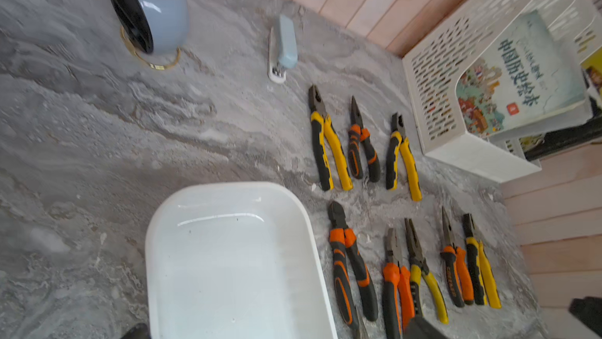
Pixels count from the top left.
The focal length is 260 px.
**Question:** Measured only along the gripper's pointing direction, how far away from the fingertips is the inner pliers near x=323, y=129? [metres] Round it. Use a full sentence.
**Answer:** Depth-wise, along the approach, the inner pliers near x=323, y=129 lies in front of the fingers by 0.34 metres.

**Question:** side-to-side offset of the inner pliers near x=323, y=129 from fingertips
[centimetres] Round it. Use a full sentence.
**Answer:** With respect to the gripper tips, the lateral displacement of the inner pliers near x=323, y=129 is 7 centimetres right.

